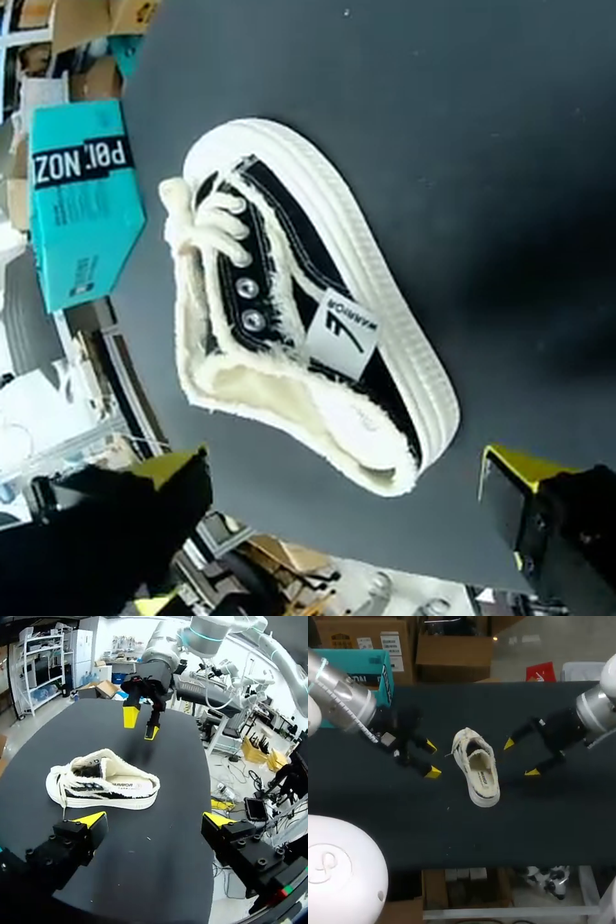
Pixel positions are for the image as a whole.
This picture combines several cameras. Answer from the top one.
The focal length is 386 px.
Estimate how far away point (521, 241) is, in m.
0.161
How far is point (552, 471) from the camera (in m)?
0.074
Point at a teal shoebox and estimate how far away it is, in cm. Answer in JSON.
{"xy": [87, 197], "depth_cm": 40.0}
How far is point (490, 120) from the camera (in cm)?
15.3
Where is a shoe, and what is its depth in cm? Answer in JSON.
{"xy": [299, 312], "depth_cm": 18.9}
